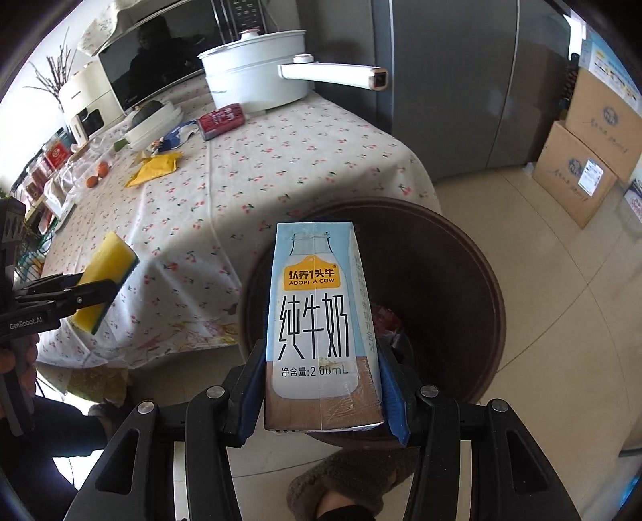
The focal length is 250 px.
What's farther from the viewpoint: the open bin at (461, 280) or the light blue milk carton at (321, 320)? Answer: the open bin
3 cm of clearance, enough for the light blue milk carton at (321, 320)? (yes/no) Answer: no
